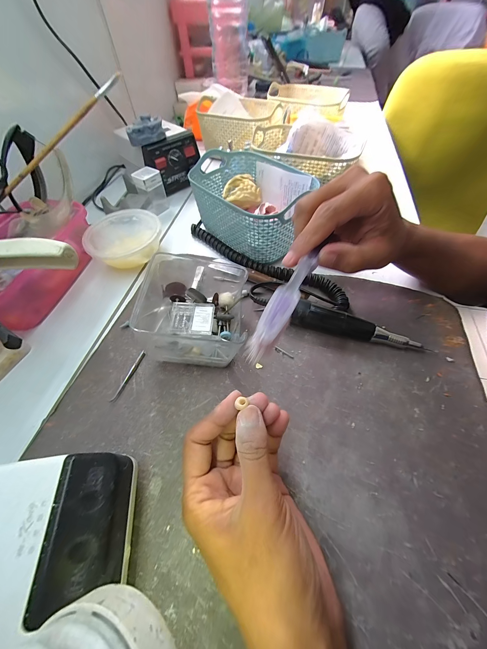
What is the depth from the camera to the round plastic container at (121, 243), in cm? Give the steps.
Opposite edges: (82, 238), (160, 238)
Physical size parallel to the image plane ≈ 11.2 cm
Size in pixels = 160 − 82 = 78 px
Focal length ≈ 240 px
Distance from the camera = focal length × physical size / size in pixels = 240 × 11.2 / 78 = 34.5 cm
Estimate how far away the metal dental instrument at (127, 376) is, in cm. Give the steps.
Opposite edges: (144, 351), (112, 402)
Physical size parallel to the image plane ≈ 6.2 cm
Size in pixels = √((144 − 112)² + (402 − 351)²) = 60 px
Distance from the camera = focal length × physical size / size in pixels = 240 × 6.2 / 60 = 24.8 cm
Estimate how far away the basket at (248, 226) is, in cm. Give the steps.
Opposite edges: (188, 177), (293, 229)
Physical size parallel to the image plane ≈ 16.9 cm
Size in pixels = √((293 − 188)² + (229 − 177)²) = 117 px
Distance from the camera = focal length × physical size / size in pixels = 240 × 16.9 / 117 = 34.7 cm
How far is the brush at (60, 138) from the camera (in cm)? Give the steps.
Opposite edges: (120, 73), (0, 199)
Physical size parallel to the image plane ≈ 21.0 cm
Size in pixels = √((120 − 0)² + (199 − 73)²) = 174 px
Distance from the camera = focal length × physical size / size in pixels = 240 × 21.0 / 174 = 29.0 cm
